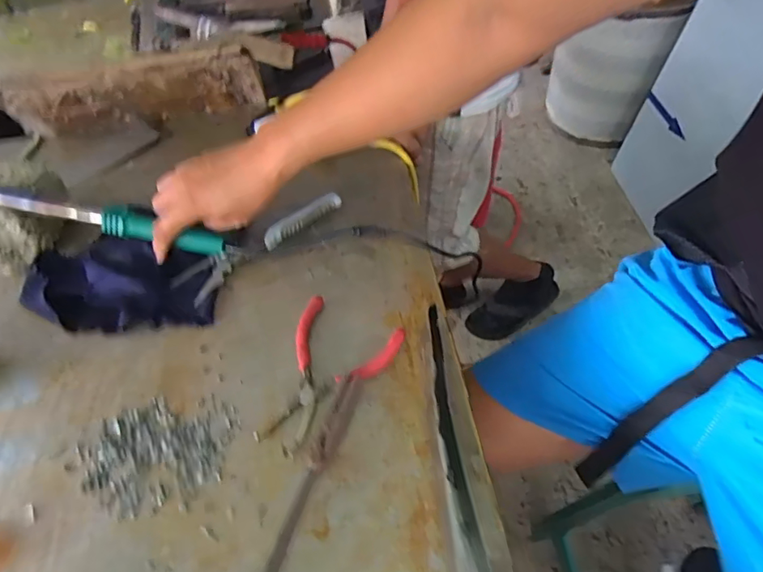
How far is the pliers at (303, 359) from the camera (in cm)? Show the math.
Edges: (318, 295), (259, 442)
Actual span across the view ~ 14.4 cm
Span in the image = sqrt((318 - 259)**2 + (442 - 295)**2) = 158 px
Focal length ~ 520 px
Distance = focal length * actual span / span in the image = 520 * 14.4 / 158 = 47.4 cm
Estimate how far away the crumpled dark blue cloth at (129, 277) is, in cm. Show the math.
Edges: (20, 293), (217, 293)
Actual span across the view ~ 20.7 cm
Span in the image = 217 - 20 = 197 px
Distance = focal length * actual span / span in the image = 520 * 20.7 / 197 = 54.6 cm
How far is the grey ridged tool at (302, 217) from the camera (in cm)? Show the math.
Edges: (263, 242), (339, 195)
Actual span across the view ~ 10.0 cm
Span in the image = sqrt((339 - 263)**2 + (242 - 195)**2) = 89 px
Distance = focal length * actual span / span in the image = 520 * 10.0 / 89 = 58.4 cm
